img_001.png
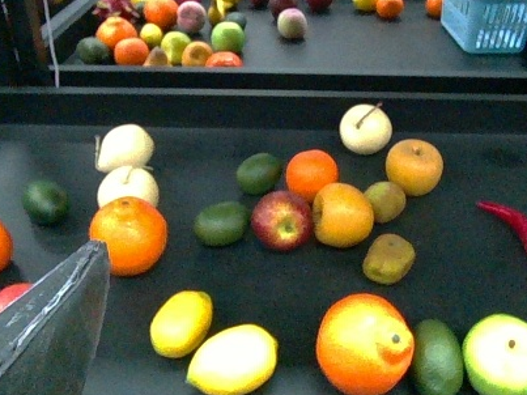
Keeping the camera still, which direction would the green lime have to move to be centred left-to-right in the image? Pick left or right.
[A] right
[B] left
B
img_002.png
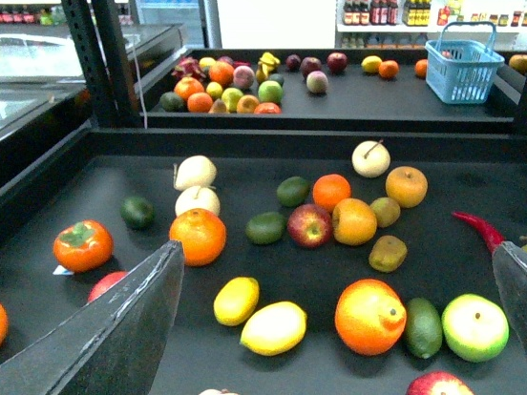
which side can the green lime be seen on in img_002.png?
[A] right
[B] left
A
